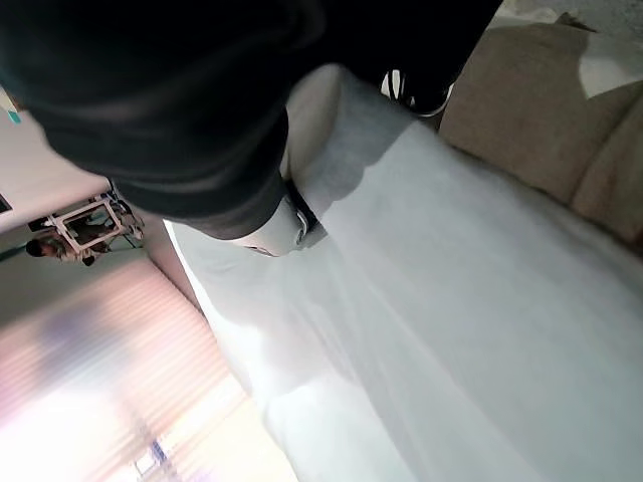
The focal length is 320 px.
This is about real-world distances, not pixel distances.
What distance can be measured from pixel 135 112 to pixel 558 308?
0.182m

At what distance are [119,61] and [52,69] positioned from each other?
0.057ft

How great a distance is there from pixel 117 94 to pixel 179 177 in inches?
1.32

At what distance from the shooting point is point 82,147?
0.112m

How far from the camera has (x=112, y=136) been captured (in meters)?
0.106

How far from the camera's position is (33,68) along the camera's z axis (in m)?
0.084

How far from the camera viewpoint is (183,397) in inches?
63.73

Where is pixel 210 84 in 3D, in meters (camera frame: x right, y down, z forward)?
(-0.031, -0.055, 0.102)

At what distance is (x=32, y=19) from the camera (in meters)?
0.077

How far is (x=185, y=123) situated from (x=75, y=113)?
31 mm

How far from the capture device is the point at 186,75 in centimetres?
9.5

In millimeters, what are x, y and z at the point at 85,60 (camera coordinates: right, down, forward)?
(-59, -52, 84)

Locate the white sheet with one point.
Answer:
[452, 302]

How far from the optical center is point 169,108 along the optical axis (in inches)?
3.95

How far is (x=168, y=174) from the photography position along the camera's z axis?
11.8 centimetres
